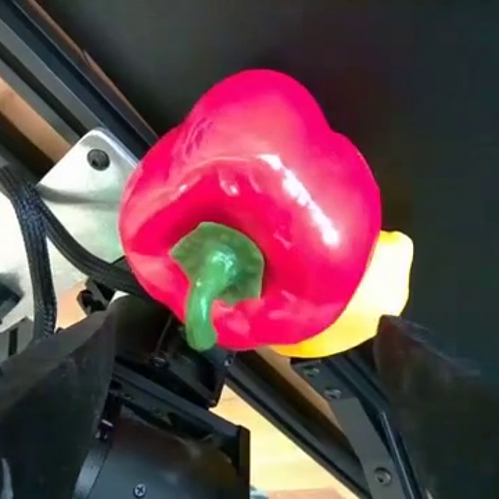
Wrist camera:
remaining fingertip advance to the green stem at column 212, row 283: 1 cm
